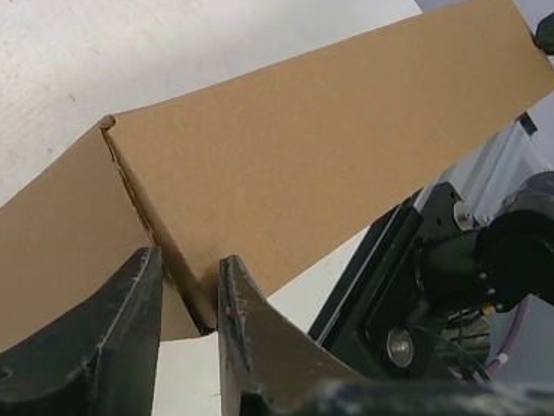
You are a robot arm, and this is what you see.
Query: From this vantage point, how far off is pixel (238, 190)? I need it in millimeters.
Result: Around 159 millimeters.
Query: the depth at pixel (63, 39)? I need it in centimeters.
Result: Around 33.7 centimeters.
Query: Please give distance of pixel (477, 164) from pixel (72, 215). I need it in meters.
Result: Around 0.523 meters.
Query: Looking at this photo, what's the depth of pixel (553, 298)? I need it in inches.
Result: Around 16.0 inches.
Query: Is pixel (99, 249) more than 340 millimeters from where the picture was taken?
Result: No.
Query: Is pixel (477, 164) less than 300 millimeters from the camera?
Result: No.
